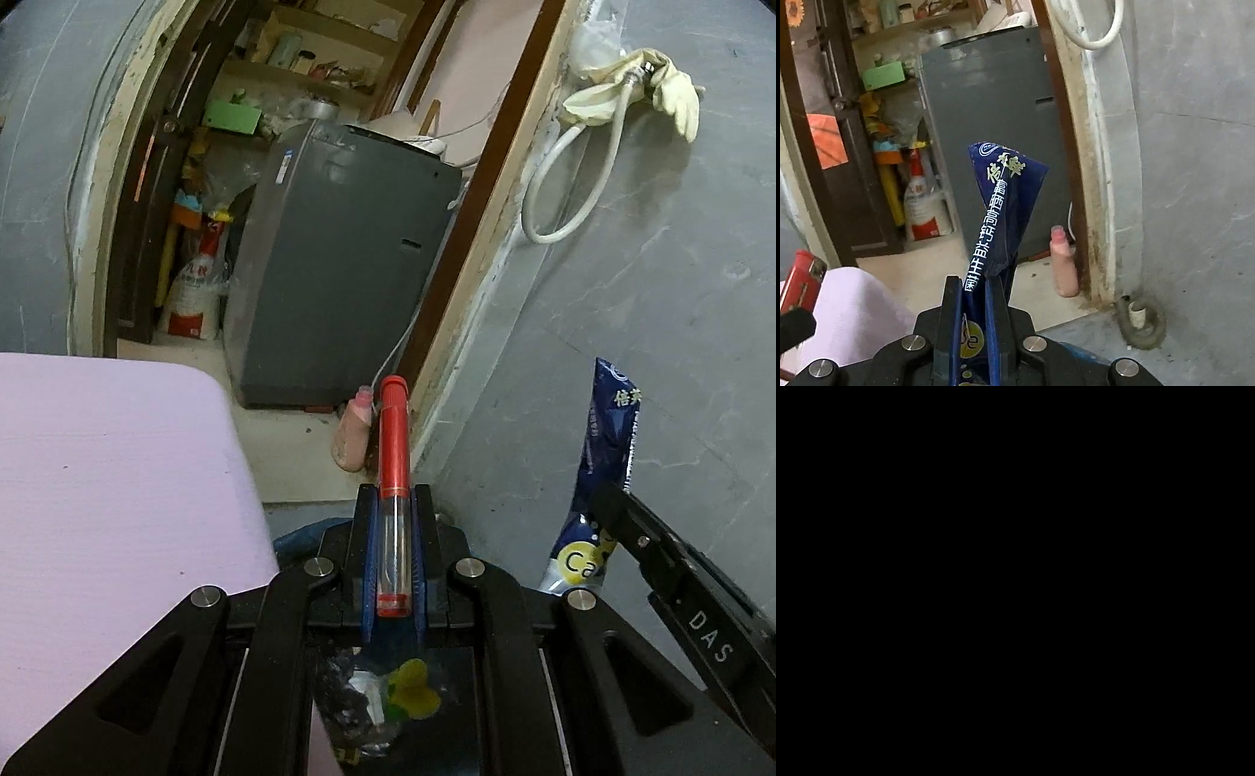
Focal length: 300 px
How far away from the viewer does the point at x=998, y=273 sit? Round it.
It's 12 cm away.
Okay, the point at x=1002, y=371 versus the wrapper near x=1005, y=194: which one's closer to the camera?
Closer: the point at x=1002, y=371
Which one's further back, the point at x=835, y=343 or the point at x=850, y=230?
The point at x=850, y=230 is further.
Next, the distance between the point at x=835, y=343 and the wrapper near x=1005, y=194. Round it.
That's roughly 21 cm.
